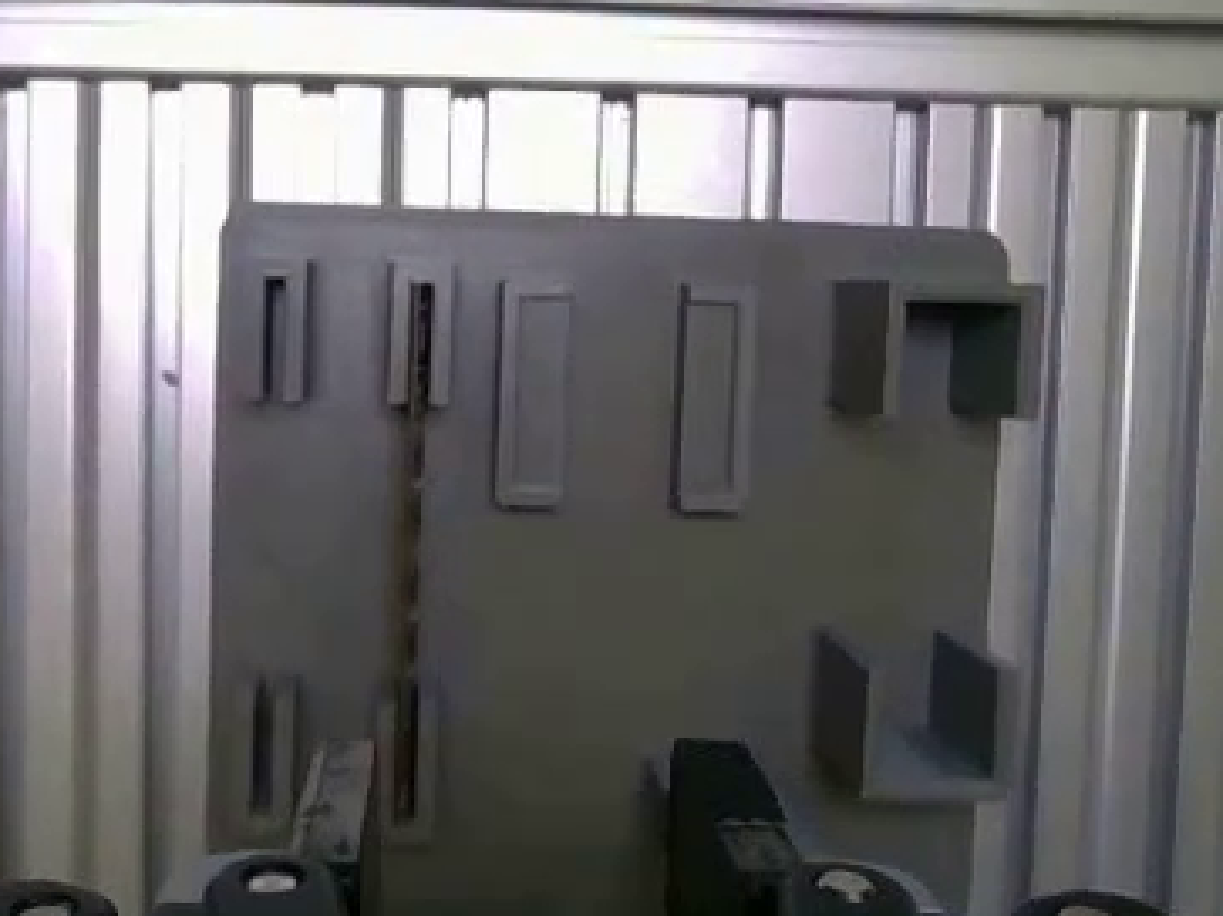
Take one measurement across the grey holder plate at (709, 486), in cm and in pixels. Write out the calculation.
True span ~ 20.3 cm
Edges: (218, 604), (982, 631)
Span in pixels = sqrt((982 - 218)**2 + (631 - 604)**2) = 764 px
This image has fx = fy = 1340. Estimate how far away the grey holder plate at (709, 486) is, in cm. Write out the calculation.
Depth = focal length * true span / span in pixels = 1340 * 20.3 / 764 = 35.6 cm
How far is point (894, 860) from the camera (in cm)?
35.7
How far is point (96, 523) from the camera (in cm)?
35.4
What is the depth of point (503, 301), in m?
0.34
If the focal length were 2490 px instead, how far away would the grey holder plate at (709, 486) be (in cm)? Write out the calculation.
Depth = focal length * true span / span in pixels = 2490 * 20.3 / 764 = 66.2 cm
